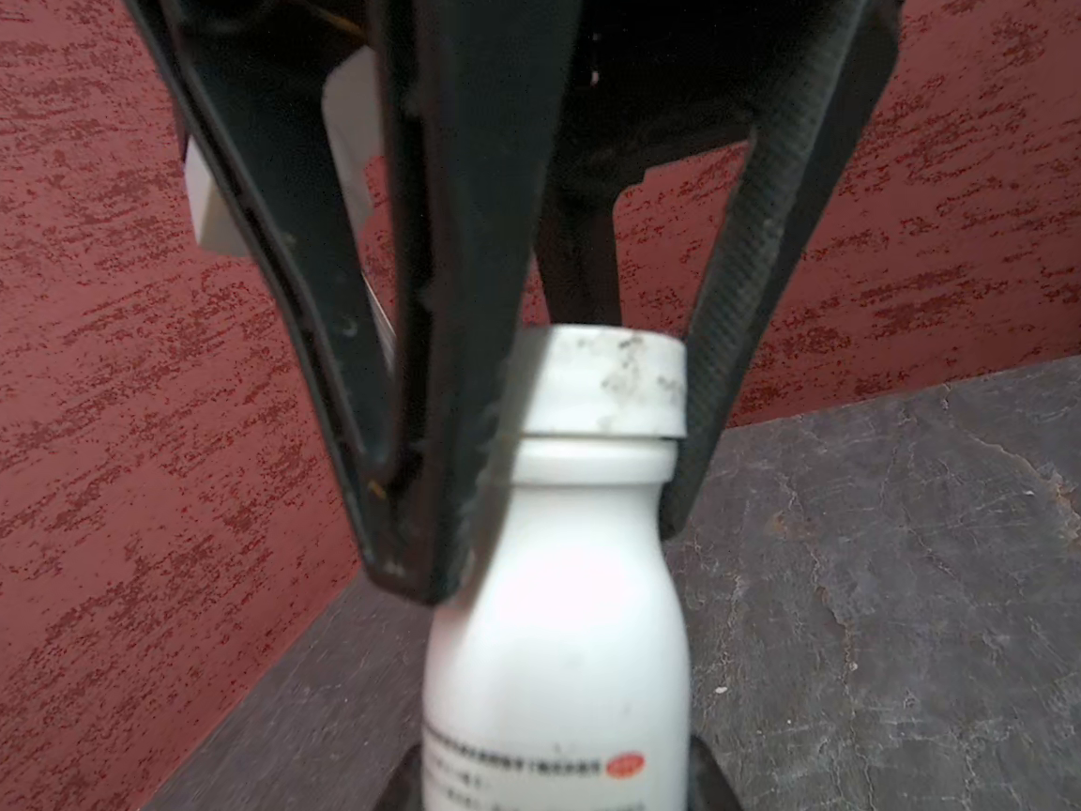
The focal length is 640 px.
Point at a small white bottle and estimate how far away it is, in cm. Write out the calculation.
Location: (555, 635)
Endpoints: (426, 652), (688, 656)
Span in pixels = √((688 - 426)² + (656 - 652)²) = 262 px
Real span ≈ 3.1 cm
Depth = focal length × real span / span in pixels = 640 × 3.1 / 262 = 7.6 cm
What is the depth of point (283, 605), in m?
0.628
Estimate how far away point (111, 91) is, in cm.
58.5
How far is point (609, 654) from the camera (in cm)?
6.9
